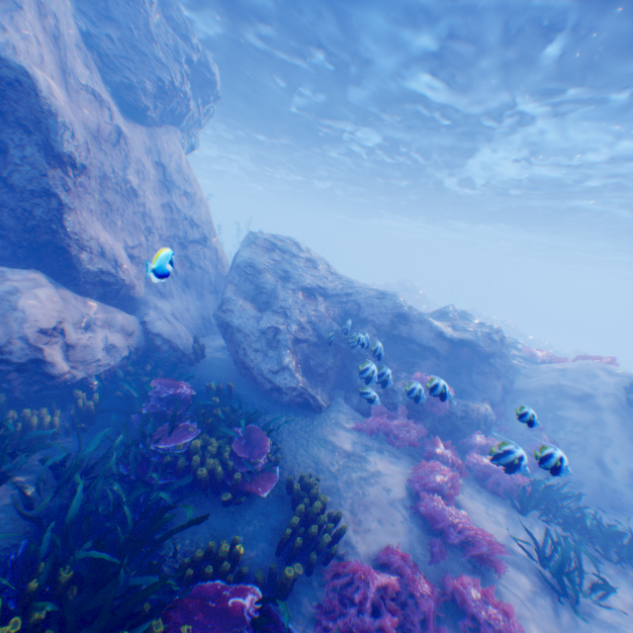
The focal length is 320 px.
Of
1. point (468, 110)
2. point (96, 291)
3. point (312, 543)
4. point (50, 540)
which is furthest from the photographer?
point (468, 110)

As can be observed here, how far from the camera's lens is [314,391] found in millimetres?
9031

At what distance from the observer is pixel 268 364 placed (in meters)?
8.88

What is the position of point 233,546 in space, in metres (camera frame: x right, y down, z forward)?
(-1.22, 3.40, 4.68)

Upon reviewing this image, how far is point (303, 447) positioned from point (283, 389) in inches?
69.4

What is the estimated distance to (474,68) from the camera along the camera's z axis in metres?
11.4

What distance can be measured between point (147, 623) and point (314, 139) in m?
24.1

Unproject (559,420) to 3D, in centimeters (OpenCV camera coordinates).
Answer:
(849, 365, 1106)

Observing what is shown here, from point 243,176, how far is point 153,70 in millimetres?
30737

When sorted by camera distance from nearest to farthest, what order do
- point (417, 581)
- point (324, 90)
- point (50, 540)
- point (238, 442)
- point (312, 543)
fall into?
point (50, 540), point (417, 581), point (312, 543), point (238, 442), point (324, 90)

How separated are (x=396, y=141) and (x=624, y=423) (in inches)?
685

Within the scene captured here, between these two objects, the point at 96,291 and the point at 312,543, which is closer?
the point at 312,543

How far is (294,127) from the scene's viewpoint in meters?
20.3

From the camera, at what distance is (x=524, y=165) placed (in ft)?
60.7

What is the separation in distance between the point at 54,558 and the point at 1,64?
8235 mm

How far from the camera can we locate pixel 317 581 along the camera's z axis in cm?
500

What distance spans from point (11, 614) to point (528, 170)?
2532cm

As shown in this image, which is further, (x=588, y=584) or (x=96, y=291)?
(x=96, y=291)

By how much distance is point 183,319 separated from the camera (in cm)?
1070

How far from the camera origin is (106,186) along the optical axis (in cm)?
894

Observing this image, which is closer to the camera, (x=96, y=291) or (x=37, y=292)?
(x=37, y=292)

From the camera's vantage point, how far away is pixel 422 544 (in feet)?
19.4

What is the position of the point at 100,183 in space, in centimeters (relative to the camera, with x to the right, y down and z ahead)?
(-596, -367, 873)
